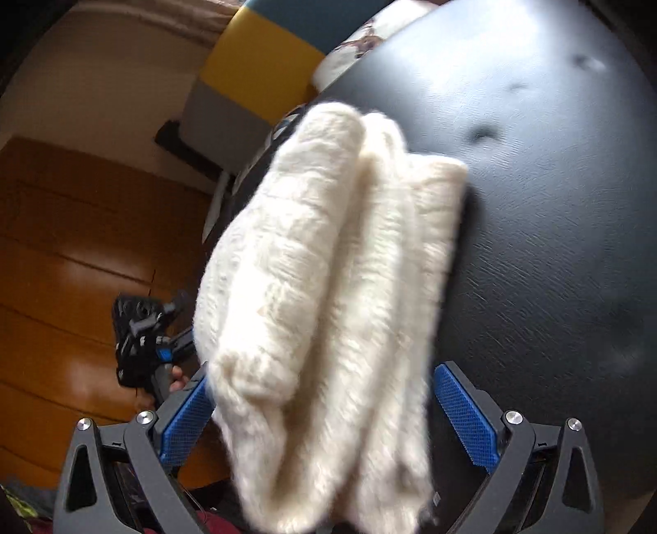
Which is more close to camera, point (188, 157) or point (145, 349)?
Point (145, 349), I think.

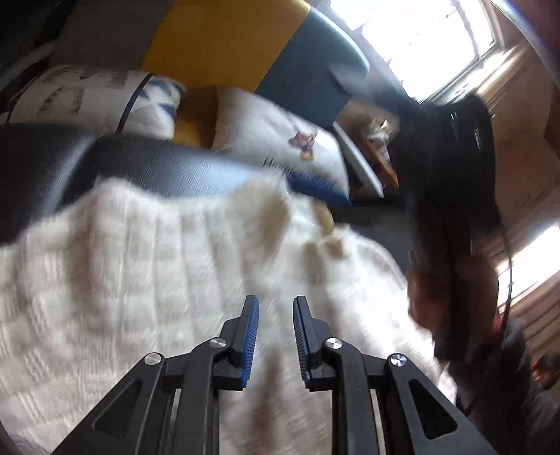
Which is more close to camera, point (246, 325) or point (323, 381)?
Point (323, 381), I think.

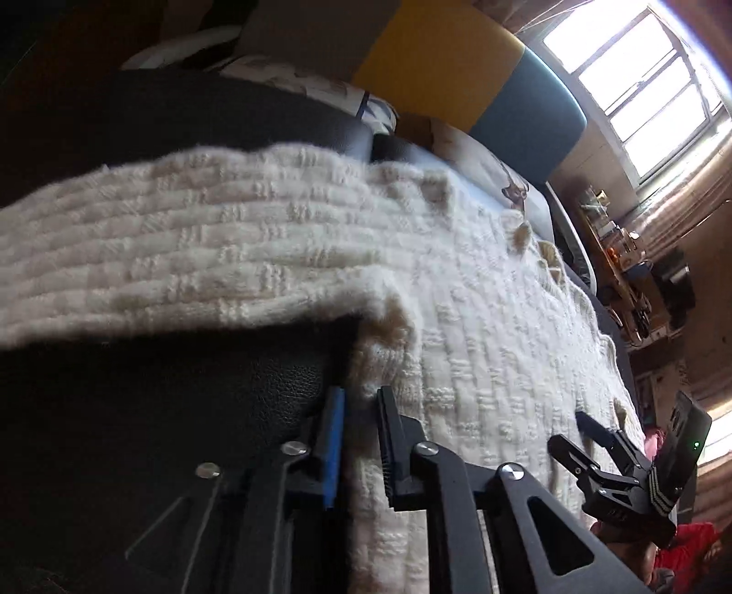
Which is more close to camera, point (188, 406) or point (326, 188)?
Point (188, 406), I think.

